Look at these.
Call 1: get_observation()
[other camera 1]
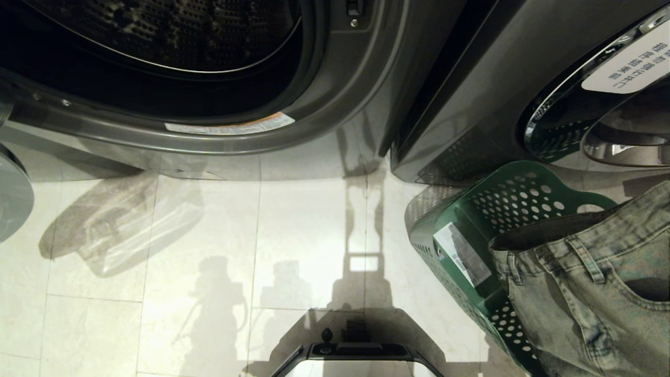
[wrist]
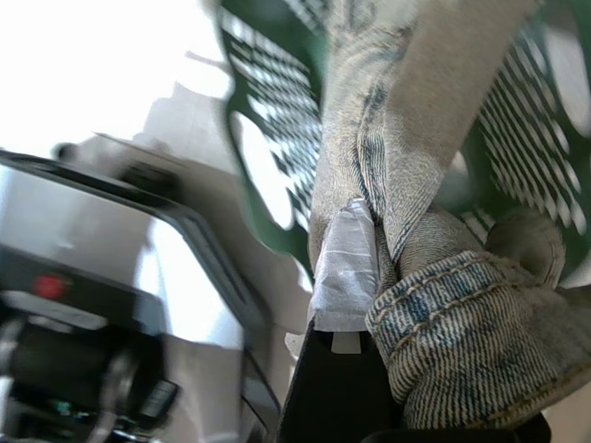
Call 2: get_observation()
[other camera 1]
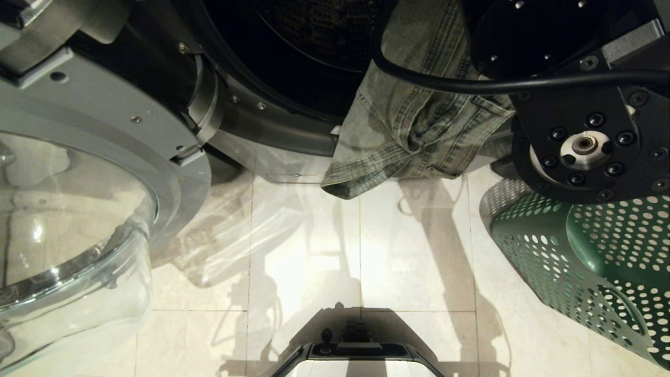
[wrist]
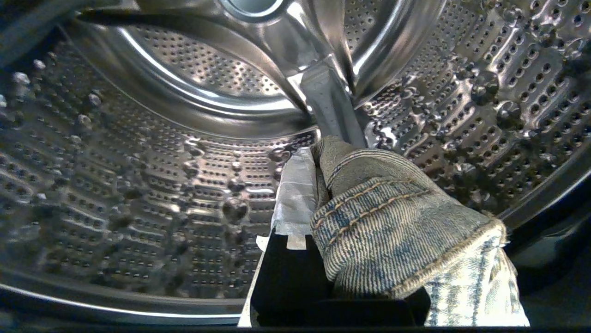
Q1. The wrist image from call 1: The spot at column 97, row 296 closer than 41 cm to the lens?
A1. No.

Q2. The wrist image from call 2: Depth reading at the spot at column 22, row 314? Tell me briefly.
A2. 21.3 cm from the camera.

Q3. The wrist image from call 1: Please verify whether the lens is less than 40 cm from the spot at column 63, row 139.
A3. No.

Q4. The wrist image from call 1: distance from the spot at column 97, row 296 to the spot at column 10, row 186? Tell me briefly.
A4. Looks like 15.0 cm.

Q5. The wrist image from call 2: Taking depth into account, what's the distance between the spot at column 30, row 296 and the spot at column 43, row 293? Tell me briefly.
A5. Straight line: 0.7 cm.

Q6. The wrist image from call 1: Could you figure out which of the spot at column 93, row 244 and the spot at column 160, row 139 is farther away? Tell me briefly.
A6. The spot at column 160, row 139, by depth.

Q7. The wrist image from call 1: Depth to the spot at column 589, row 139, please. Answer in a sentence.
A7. That's 36.0 cm.

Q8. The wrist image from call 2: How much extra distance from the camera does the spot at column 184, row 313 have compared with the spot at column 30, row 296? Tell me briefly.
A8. Roughly 6.0 cm farther from the camera.

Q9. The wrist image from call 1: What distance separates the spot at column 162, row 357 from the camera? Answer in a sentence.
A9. The camera is 56.1 cm from the spot at column 162, row 357.

